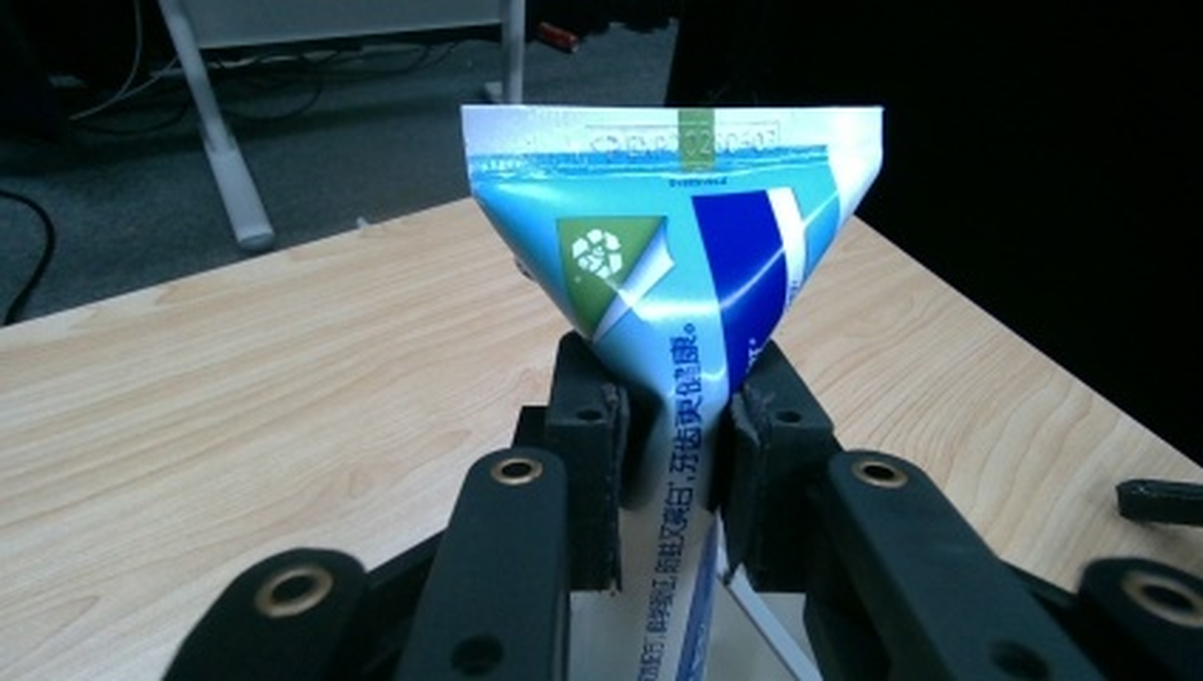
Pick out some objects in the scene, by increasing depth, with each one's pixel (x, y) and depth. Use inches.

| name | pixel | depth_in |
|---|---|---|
| black plastic part | [940, 605] | 2.5 |
| black plastic part | [495, 597] | 2.6 |
| black plastic part | [290, 617] | 2.6 |
| red object | [560, 38] | 79.9 |

